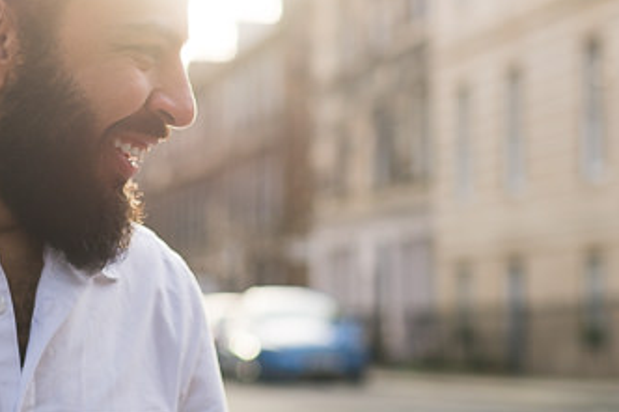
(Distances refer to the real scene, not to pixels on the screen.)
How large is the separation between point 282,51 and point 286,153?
4.21 meters

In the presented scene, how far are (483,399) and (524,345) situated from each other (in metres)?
8.08

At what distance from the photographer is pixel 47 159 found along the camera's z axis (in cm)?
216

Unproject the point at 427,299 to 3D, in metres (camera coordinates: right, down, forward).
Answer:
(3.01, 2.38, 41.49)

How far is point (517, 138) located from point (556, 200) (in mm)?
2973

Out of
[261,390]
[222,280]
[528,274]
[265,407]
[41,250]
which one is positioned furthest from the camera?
[222,280]

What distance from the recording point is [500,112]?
1397 inches

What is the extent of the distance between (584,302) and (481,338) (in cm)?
428

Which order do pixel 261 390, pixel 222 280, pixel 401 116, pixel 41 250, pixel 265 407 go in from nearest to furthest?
pixel 41 250 → pixel 265 407 → pixel 261 390 → pixel 401 116 → pixel 222 280

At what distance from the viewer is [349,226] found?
4839cm

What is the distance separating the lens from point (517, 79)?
3518cm

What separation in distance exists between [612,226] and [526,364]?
12.3 feet

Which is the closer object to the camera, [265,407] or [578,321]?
[265,407]

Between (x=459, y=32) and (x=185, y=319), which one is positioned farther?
(x=459, y=32)

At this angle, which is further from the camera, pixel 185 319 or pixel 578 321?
pixel 578 321

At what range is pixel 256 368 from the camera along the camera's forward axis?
30881 mm

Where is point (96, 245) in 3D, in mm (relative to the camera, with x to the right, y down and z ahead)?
(-292, 54, 2204)

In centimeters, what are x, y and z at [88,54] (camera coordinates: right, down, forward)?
(-30, -20, 217)

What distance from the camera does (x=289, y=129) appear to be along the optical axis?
2435 inches

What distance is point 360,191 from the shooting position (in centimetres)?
4779

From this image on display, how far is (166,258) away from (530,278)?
31.8 m

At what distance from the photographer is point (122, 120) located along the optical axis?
7.27 ft

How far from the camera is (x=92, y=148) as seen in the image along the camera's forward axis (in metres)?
2.20
